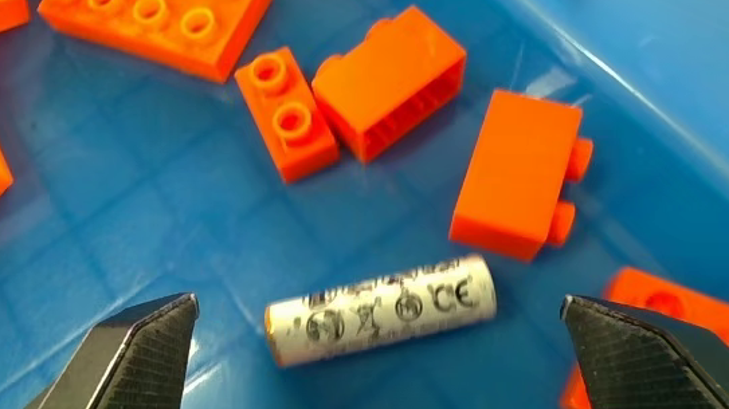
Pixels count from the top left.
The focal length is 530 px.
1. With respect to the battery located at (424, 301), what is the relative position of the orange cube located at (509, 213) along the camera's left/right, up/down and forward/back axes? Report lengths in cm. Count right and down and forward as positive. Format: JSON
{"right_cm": 1.7, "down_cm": -1.7, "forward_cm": 0.1}
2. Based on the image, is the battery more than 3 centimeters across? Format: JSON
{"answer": false}
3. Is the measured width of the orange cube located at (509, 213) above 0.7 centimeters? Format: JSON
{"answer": true}
